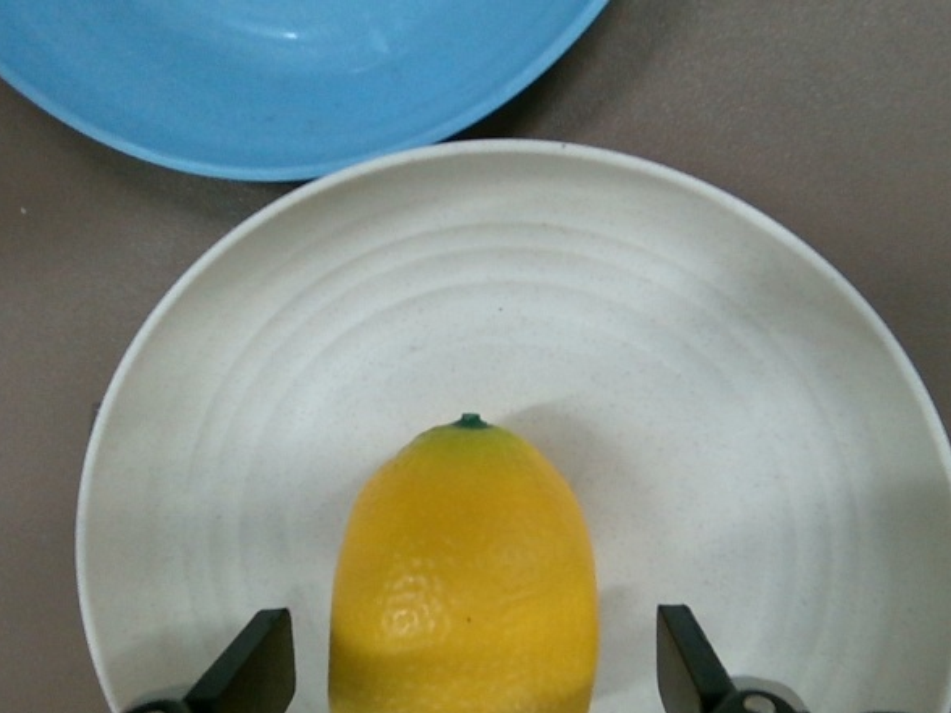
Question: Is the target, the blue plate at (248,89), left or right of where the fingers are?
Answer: Left.

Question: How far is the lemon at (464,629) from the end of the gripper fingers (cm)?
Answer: 4.6 cm.

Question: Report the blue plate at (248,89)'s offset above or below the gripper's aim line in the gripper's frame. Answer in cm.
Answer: Up 13.7 cm.

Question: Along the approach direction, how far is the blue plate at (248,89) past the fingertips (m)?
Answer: 0.013 m.

